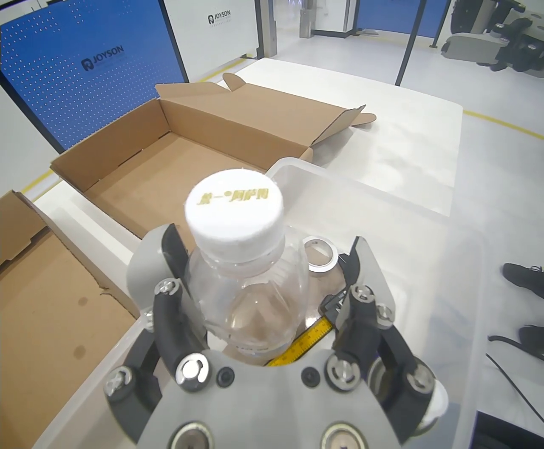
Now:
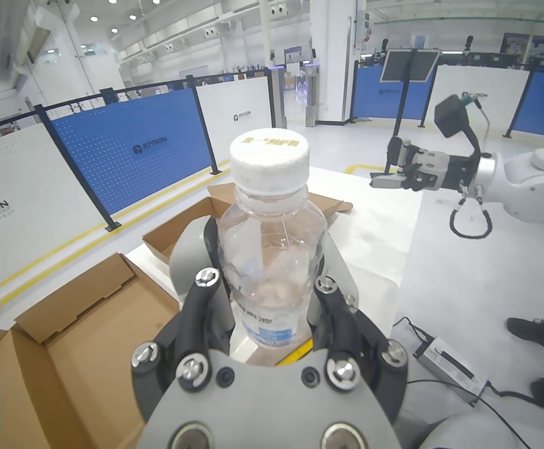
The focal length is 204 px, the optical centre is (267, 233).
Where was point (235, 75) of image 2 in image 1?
out of view
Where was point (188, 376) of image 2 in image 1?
on the gripper
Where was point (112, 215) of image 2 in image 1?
hidden
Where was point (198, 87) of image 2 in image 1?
out of view
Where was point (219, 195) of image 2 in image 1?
[174, 98]
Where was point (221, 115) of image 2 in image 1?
[192, 16]
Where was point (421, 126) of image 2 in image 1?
[434, 46]
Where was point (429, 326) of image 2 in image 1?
hidden
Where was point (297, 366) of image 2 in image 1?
on the gripper
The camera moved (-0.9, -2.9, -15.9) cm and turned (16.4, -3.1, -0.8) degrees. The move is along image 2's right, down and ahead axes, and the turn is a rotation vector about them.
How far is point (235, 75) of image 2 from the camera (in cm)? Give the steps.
In image 1: out of view, so can't triangulate
Depth by eye ~ 276.7 cm
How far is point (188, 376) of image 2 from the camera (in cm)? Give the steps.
In image 1: it moves with the camera, so can't triangulate
Depth by eye ~ 5.8 cm
